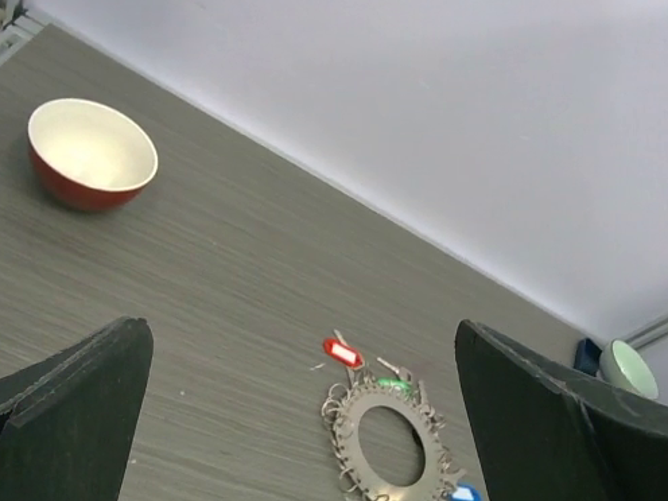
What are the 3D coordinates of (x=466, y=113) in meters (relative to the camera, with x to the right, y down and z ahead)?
(0.185, -0.191, 0.751)

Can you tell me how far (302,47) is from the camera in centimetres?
69.5

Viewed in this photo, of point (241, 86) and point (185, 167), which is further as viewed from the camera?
point (241, 86)

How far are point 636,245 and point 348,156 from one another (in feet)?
1.692

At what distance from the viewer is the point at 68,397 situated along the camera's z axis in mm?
95

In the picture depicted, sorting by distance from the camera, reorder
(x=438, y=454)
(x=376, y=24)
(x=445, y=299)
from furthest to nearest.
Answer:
(x=445, y=299), (x=376, y=24), (x=438, y=454)

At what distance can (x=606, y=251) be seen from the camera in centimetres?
91.2

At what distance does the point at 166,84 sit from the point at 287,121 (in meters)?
0.173

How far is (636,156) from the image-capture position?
789 millimetres

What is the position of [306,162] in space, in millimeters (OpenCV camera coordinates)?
(-42, -131, 793)

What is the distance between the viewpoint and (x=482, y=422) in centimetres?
12.7

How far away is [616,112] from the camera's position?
0.744 metres

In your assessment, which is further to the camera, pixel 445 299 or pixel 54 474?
pixel 445 299

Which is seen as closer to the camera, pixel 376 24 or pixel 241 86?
pixel 376 24

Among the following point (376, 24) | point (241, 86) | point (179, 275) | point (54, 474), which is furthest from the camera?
point (241, 86)

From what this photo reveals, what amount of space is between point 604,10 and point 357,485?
0.619 metres

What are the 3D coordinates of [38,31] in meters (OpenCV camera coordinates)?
(-0.357, -0.264, 0.628)

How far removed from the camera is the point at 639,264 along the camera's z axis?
93.1 centimetres

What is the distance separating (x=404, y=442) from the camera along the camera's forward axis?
56.8 centimetres

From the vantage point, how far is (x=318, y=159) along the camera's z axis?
2.626 feet

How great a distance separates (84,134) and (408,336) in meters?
0.445

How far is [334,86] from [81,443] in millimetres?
682

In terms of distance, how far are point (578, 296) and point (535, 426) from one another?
0.984m
